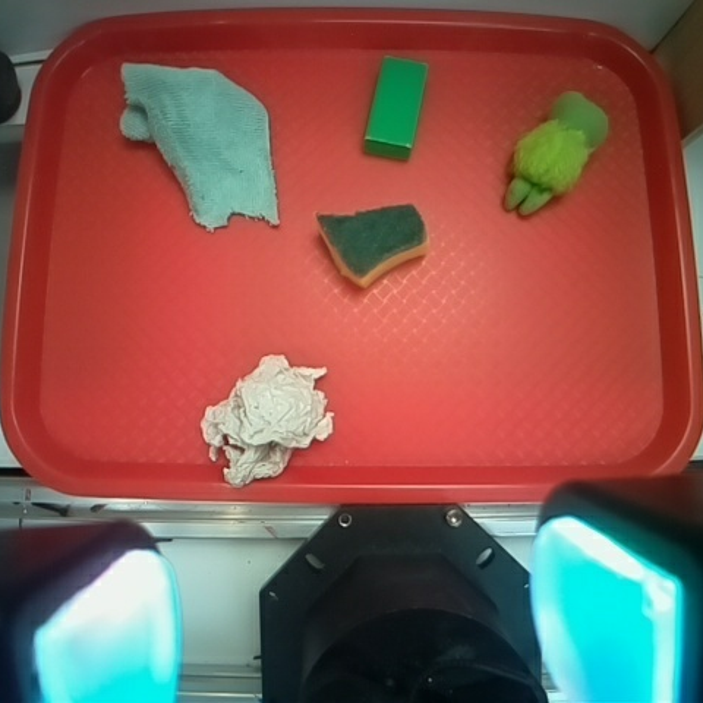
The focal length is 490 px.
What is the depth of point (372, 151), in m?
0.279
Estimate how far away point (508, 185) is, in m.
0.285
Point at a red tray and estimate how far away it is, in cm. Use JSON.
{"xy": [523, 359], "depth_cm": 27.7}
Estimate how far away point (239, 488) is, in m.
0.250
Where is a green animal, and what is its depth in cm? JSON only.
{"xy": [549, 157], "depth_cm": 26.8}
